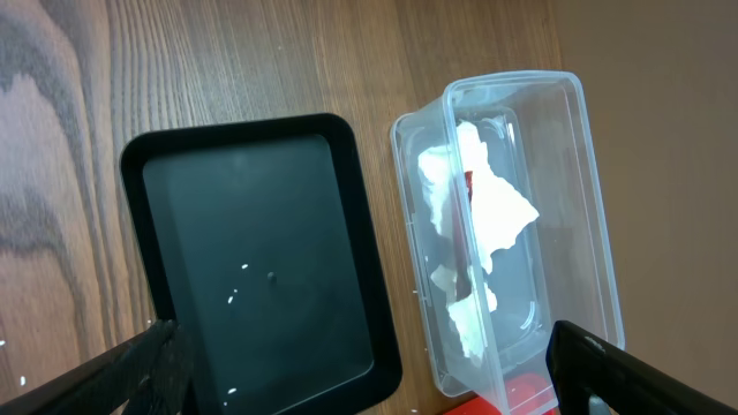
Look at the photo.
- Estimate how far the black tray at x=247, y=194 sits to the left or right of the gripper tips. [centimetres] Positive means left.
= +11.1
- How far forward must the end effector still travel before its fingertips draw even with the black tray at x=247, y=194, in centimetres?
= 24.0
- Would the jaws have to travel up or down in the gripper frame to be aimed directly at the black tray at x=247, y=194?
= down
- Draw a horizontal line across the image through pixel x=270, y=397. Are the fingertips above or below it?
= above
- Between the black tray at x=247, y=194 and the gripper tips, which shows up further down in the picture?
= the gripper tips
